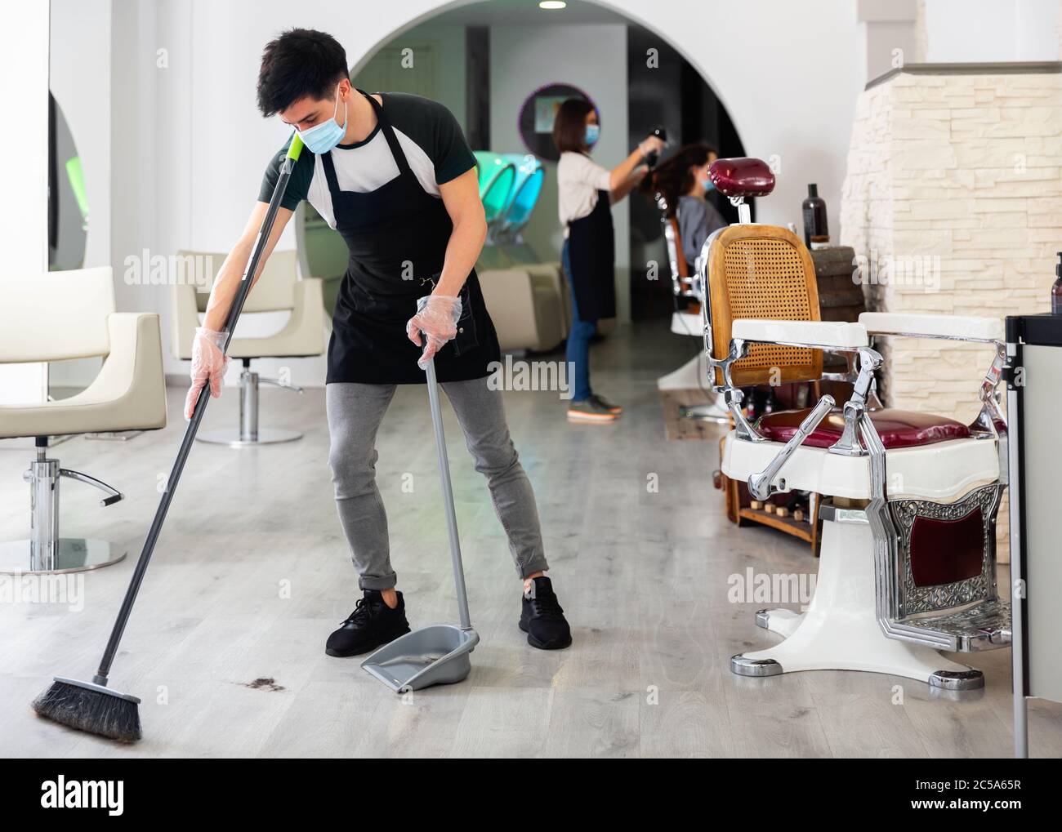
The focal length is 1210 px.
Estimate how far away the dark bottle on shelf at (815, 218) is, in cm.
507.0
